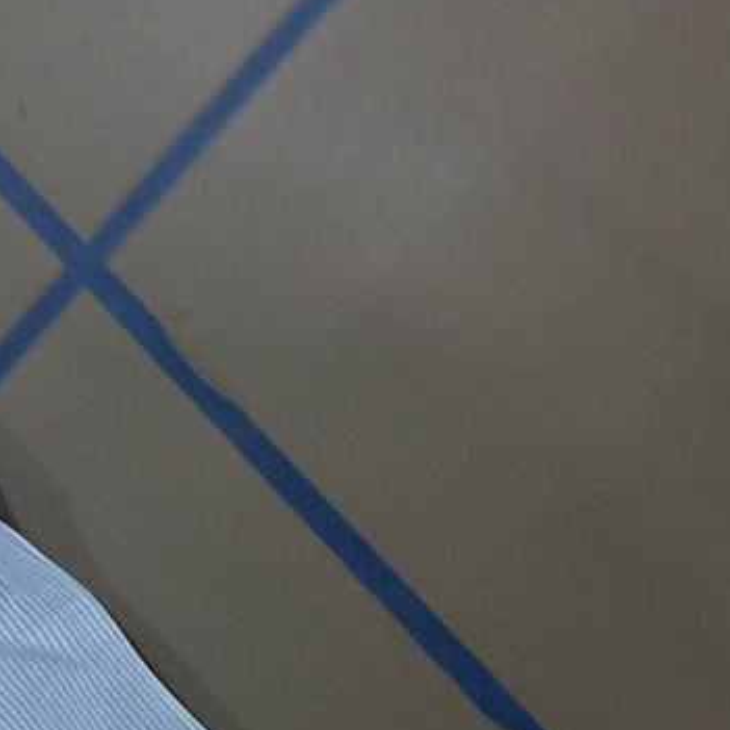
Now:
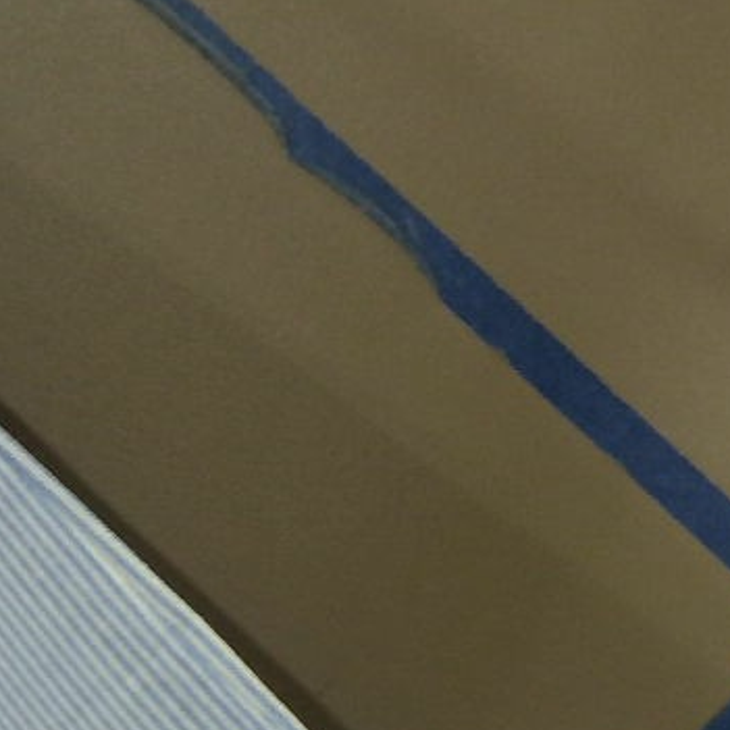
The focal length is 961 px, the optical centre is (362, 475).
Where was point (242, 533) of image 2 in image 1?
out of view
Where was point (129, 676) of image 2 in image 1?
out of view
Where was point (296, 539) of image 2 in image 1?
out of view
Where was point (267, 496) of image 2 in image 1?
out of view
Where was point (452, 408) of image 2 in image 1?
out of view
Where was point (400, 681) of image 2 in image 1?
out of view
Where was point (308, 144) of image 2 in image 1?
out of view
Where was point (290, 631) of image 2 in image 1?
out of view
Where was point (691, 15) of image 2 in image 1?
out of view
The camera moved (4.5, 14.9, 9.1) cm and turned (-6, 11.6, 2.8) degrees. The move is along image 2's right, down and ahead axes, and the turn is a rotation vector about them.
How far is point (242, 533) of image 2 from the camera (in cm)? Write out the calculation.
Match in image 1: out of view, so can't triangulate
Estimated depth: about 19.6 cm
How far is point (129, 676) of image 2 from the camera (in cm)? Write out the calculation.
Match in image 1: out of view, so can't triangulate
Estimated depth: about 19.0 cm
